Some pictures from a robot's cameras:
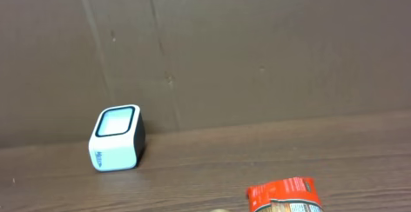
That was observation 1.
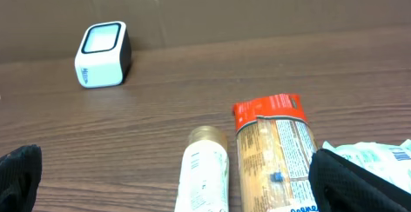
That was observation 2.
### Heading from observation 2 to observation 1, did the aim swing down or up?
up

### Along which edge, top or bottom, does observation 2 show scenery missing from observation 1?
bottom

